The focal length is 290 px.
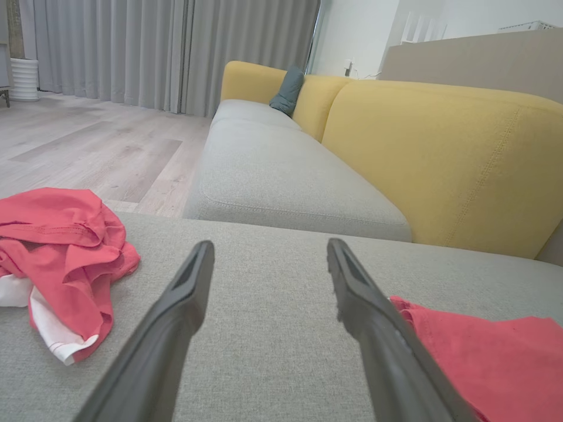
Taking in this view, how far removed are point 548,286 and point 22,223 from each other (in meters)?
0.74

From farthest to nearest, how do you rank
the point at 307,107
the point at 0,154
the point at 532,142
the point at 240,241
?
the point at 307,107 > the point at 0,154 > the point at 532,142 > the point at 240,241

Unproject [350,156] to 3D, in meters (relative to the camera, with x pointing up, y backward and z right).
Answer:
(0.234, -1.251, 0.293)

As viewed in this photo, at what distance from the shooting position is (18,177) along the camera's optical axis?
1.20 meters

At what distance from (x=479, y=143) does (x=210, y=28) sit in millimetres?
3408

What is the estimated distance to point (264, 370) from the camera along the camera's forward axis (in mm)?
225

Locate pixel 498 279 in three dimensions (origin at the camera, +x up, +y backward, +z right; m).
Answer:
(-0.108, -0.447, 0.337)

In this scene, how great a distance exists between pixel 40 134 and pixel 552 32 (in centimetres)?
253.9

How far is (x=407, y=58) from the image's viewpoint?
5.046 feet

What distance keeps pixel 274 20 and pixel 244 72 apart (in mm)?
1116

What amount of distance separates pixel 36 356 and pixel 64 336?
2.7 cm

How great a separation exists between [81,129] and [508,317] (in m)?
2.56

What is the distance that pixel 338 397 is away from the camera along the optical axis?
8.57 inches

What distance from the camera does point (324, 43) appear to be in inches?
117.30

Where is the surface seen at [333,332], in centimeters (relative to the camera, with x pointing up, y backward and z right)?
(-11.8, -27.4, 5.1)

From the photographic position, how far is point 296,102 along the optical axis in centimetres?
234.7

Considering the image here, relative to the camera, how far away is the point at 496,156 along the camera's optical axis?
0.62 m

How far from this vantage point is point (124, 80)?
3.24m

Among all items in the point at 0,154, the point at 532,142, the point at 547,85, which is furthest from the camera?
the point at 0,154

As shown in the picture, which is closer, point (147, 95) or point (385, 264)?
point (385, 264)

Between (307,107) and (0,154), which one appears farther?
(307,107)

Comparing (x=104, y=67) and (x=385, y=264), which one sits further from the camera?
(x=104, y=67)

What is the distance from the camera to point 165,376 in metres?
0.06
